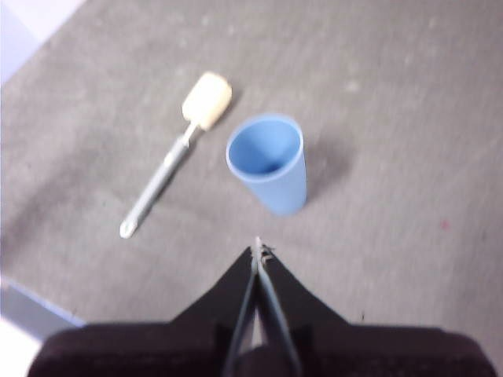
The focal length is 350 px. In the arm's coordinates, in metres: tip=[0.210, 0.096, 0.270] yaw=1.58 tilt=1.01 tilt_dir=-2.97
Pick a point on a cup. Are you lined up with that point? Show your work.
Cup: pixel (264, 153)
Spot straight below the gripper: (318, 369)
Gap right in the image ≈ -0.038 m
Gap up in the image ≈ 0.221 m
Image right, in the arm's axes = (cos(yaw), sin(yaw)) = (cos(1.58), sin(1.58)) = (-0.009, 1.000)
Image up, in the arm's axes = (-sin(yaw), cos(yaw)) = (-1.000, -0.009)
Move = gap right · image right + gap up · image up = -0.038 · (-0.009, 1.000) + 0.221 · (-1.000, -0.009) = (-0.221, -0.040) m
Target = tip + move = (0.210, 0.096) + (-0.221, -0.040) = (-0.011, 0.056) m
Length of the move = √((-0.221)² + (-0.040)²) = 0.225 m
Lined up (within 0.02 m)? 0.225 ≥ 0.02, so no
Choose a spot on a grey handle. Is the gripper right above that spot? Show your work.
Grey handle: pixel (178, 149)
Spot straight below the gripper: (318, 369)
Gap right in the image ≈ -0.175 m
Gap up in the image ≈ 0.289 m
Image right, in the arm's axes = (cos(yaw), sin(yaw)) = (cos(1.58), sin(1.58)) = (-0.009, 1.000)
Image up, in the arm's axes = (-sin(yaw), cos(yaw)) = (-1.000, -0.009)
Move = gap right · image right + gap up · image up = -0.175 · (-0.009, 1.000) + 0.289 · (-1.000, -0.009) = (-0.287, -0.178) m
Target = tip + move = (0.210, 0.096) + (-0.287, -0.178) = (-0.077, -0.082) m
Length of the move = √((-0.287)² + (-0.178)²) = 0.338 m
Lined up (within 0.02 m)? 0.338 ≥ 0.02, so no
